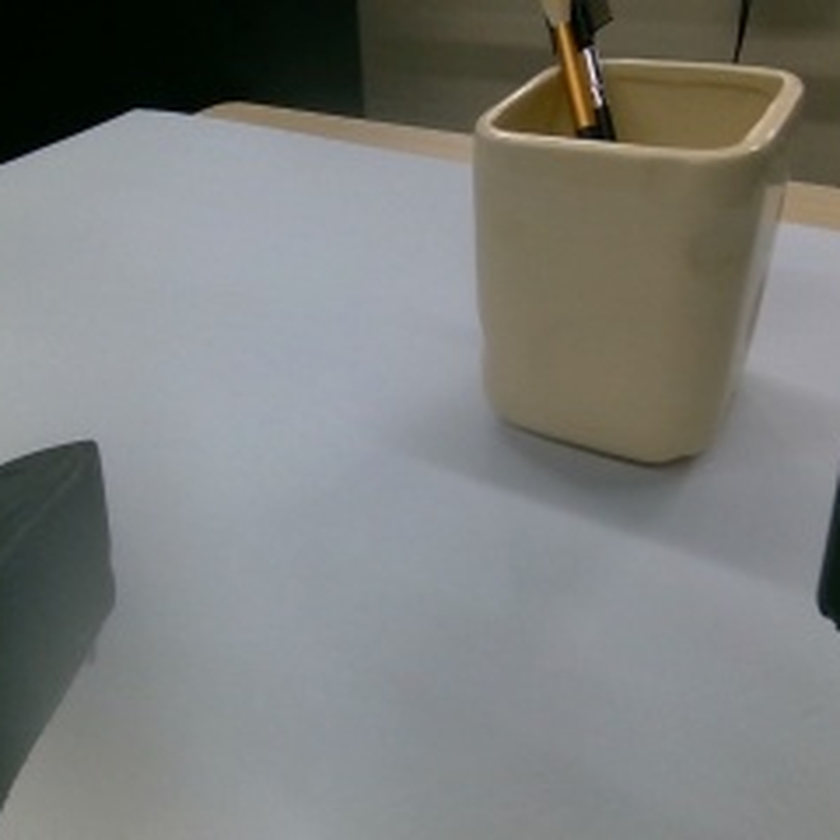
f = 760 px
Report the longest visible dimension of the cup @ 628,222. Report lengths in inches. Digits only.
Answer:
5.2
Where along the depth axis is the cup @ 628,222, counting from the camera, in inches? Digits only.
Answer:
8.0
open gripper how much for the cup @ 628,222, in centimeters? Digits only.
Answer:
8.5
